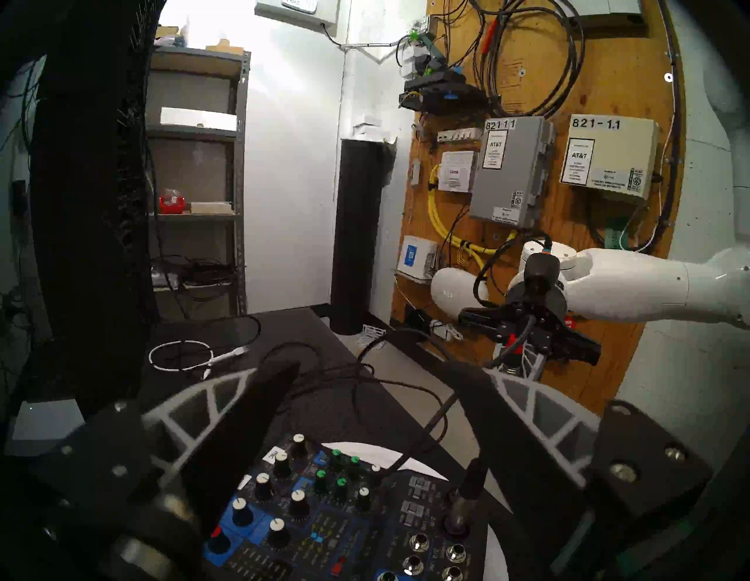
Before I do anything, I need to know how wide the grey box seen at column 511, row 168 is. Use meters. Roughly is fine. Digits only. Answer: 0.26
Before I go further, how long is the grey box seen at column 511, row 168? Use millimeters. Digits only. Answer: 362
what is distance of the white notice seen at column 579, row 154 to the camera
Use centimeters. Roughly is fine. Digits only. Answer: 75
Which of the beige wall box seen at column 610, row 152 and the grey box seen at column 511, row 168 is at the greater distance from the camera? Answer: grey box
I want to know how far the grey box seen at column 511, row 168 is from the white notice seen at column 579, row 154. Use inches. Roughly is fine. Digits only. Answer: 9
